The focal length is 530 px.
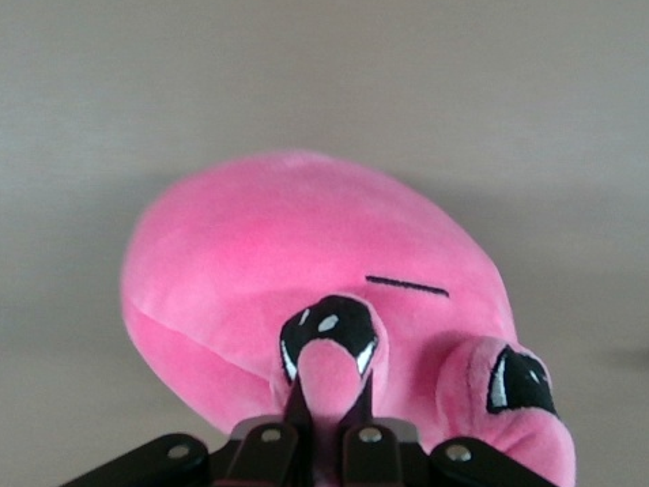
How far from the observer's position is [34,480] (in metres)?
0.395

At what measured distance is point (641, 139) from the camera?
0.407 metres

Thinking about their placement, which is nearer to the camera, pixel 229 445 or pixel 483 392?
pixel 229 445

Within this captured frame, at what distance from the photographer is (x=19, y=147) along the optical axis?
0.363 metres

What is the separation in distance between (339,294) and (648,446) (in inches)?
16.47

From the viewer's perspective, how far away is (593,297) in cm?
42.1

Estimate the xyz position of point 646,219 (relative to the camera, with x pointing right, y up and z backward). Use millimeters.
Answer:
(269, 19, -417)

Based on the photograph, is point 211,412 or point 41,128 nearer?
point 211,412

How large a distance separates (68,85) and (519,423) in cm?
34.6

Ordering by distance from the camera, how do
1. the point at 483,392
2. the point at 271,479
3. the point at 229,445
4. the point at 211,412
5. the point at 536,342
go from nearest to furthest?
the point at 271,479 → the point at 229,445 → the point at 483,392 → the point at 211,412 → the point at 536,342

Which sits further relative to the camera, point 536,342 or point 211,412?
point 536,342

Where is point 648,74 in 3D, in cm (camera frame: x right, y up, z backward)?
(26.3, 13.7, -40.0)

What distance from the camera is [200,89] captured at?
1.212ft

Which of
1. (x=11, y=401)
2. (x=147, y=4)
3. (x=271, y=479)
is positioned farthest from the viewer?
(x=11, y=401)

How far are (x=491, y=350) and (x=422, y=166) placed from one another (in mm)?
229

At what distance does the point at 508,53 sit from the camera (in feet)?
1.269

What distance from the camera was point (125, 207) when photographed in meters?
0.375

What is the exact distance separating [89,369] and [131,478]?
310 mm

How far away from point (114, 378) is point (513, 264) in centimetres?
31.0

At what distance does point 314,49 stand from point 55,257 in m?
0.231

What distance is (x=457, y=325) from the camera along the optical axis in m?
0.210

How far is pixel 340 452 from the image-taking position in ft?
0.427

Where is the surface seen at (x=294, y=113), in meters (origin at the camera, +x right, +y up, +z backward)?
(-0.021, 0.094, -0.378)
